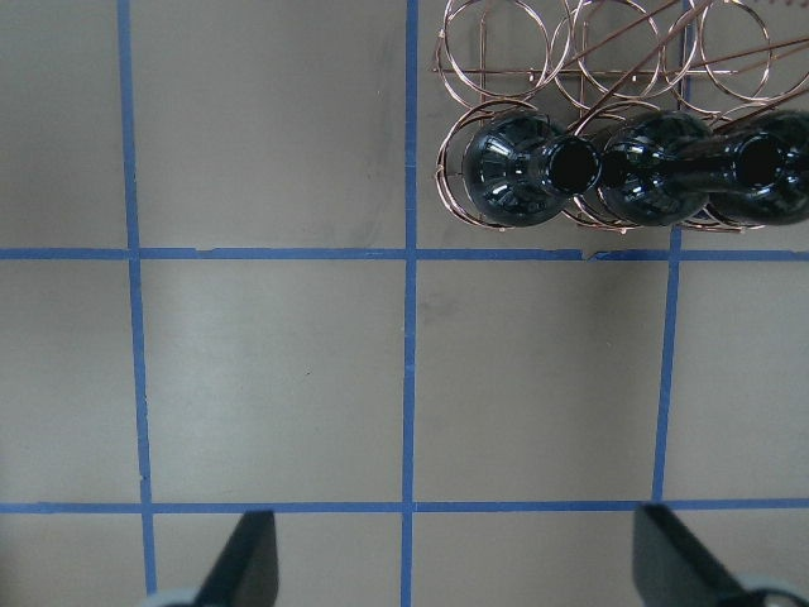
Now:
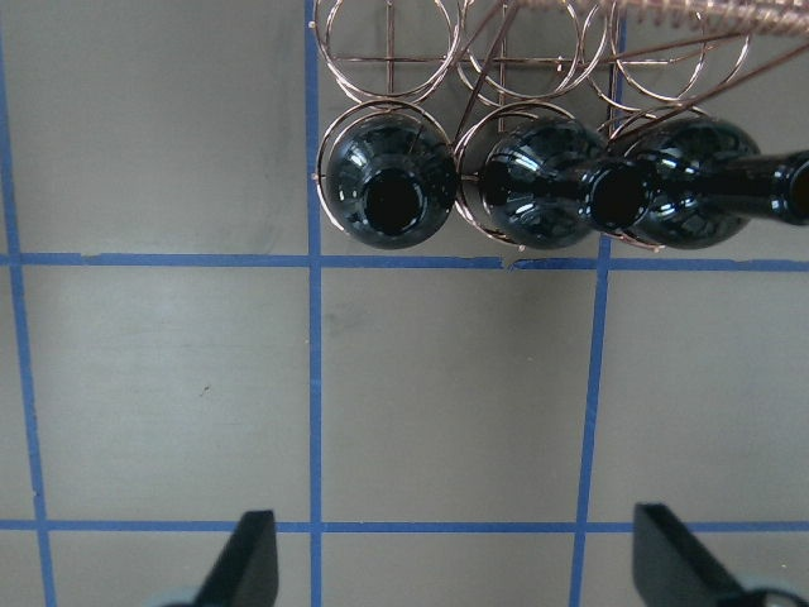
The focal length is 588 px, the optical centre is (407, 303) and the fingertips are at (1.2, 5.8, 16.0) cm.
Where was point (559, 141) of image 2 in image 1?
[670, 129]
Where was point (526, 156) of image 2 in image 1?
[642, 144]
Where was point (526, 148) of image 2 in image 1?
[640, 138]
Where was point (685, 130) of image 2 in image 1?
[774, 123]
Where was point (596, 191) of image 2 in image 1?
[740, 159]
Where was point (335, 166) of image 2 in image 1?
[476, 155]
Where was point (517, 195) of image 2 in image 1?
[635, 176]
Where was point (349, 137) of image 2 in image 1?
[483, 131]
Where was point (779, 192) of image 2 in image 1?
out of view
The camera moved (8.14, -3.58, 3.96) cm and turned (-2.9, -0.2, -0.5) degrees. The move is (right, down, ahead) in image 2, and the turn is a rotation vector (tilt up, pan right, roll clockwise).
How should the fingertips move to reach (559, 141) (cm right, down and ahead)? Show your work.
Match in image 1: (670, 129)
Lens distortion: small
Corrected for the turn = (670, 129) rotated by (2.9, 0.2, 0.5) degrees = (678, 98)
Disparity in x = 678 - 559 = 119 px
Pixels from centre = 678 - 407 = 271 px
Depth = (focal length * move right - pixels from centre * move ahead) / disparity = (588 * 8.14 - 271 * 3.96) / 119 = (4786.32 - 1073.16) / 119 = 3713.16 / 119 = 31.2 cm
Right of the camera = (x - centre x) * depth / focal length = (559 - 407) * 31.2 / 588 = 8.1 cm
Down from the camera = (y - centre y) * depth / focal length = (141 - 303) * 31.2 / 588 = -8.6 cm
From the fingertips = (right, down, depth) - fingertips = (8.1, -8.6, 31.2) - (1.2, 5.8, 16.0) = (6.9, -14.4, 15.2) cm
Between the fingers? no
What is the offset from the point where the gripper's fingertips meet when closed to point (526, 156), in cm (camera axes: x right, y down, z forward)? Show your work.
Match in image 1: (642, 144)
Lens distortion: small
Corrected for the turn = (642, 144) rotated by (2.9, 0.2, 0.5) degrees = (649, 113)
Disparity in x = 649 - 526 = 123 px
Pixels from centre = 649 - 407 = 242 px
Depth = (focal length * move right - pixels from centre * move ahead) / disparity = (588 * 8.14 - 242 * 3.96) / 123 = (4786.32 - 958.32) / 123 = 3828 / 123 = 31.1 cm
Right of the camera = (x - centre x) * depth / focal length = (526 - 407) * 31.1 / 588 = 6.3 cm
Down from the camera = (y - centre y) * depth / focal length = (156 - 303) * 31.1 / 588 = -7.8 cm
From the fingertips = (right, down, depth) - fingertips = (6.3, -7.8, 31.1) - (1.2, 5.8, 16.0) = (5.1, -13.6, 15.1) cm
Between the fingers? no
